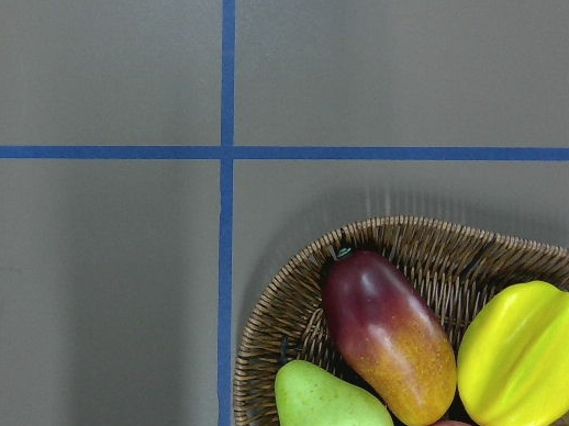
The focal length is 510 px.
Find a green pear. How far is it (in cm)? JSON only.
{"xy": [324, 411], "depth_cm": 31.7}
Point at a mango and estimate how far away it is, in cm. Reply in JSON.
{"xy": [390, 339], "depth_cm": 31.6}
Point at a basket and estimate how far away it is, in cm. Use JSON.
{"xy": [416, 234], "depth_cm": 35.1}
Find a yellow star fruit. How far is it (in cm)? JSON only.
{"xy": [526, 356], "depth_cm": 31.6}
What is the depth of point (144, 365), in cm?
38.0
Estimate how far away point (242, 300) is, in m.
0.383
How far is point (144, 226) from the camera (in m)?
0.388
